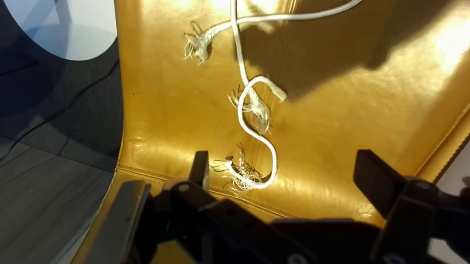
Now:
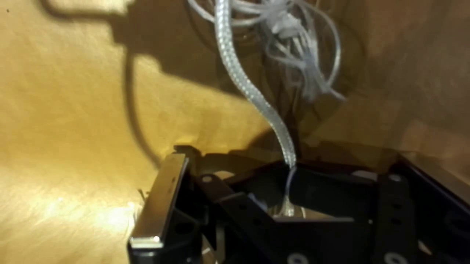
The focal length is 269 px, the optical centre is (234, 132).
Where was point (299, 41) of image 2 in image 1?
[263, 115]
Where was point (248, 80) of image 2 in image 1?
[246, 126]
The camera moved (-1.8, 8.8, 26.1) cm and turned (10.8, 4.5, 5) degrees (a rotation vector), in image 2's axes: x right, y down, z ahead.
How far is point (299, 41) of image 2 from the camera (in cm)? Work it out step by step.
Match in image 1: (263, 115)
Lens distortion: small
Corrected for the turn = (263, 115) rotated by (-10.8, -4.5, -5) degrees = (242, 164)
Parallax in y = 164 - 41 = 123 px
Pixels from centre = 164 - 132 = 32 px
Depth = (focal length * move down - pixels from centre * move ahead) / parallax = (269 * 8.8 - 32 * 26.1) / 123 = (2367.2 - 835.2) / 123 = 1532 / 123 = 12.5 cm
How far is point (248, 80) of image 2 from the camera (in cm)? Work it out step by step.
Match in image 1: (246, 126)
Lens distortion: small
Corrected for the turn = (246, 126) rotated by (-10.8, -4.5, -5) degrees = (227, 177)
Parallax in y = 177 - 80 = 97 px
Pixels from centre = 177 - 132 = 45 px
Depth = (focal length * move down - pixels from centre * move ahead) / parallax = (269 * 8.8 - 45 * 26.1) / 97 = (2367.2 - 1174.5) / 97 = 1192.7 / 97 = 12.3 cm
